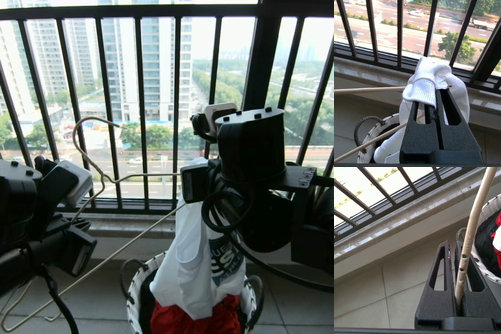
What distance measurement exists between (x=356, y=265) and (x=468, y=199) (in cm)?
82.9

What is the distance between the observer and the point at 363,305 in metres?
1.08

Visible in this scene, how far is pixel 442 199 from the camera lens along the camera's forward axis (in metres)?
0.74

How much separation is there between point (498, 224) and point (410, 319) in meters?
0.71

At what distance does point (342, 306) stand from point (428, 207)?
0.94m

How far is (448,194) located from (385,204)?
13.20 inches

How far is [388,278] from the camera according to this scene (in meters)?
1.07

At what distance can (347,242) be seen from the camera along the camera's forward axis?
0.96 meters

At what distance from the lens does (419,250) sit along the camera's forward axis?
104.1 centimetres

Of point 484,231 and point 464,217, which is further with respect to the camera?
point 464,217

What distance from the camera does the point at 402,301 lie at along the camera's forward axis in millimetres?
960

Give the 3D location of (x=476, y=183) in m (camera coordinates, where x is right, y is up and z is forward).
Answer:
(0.281, 0.318, 0.689)

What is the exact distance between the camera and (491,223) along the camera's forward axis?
56.7 cm

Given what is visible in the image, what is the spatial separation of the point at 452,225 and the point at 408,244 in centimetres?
30.8

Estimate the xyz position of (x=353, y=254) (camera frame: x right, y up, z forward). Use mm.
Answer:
(-374, -23, 958)

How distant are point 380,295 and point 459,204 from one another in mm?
767

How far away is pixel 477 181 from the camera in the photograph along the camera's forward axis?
69.1cm

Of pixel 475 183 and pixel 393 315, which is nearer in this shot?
pixel 475 183

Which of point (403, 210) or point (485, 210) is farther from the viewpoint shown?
point (403, 210)

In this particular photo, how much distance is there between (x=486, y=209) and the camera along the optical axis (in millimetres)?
569

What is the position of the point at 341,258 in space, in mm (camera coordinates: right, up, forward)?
(-453, -50, 977)
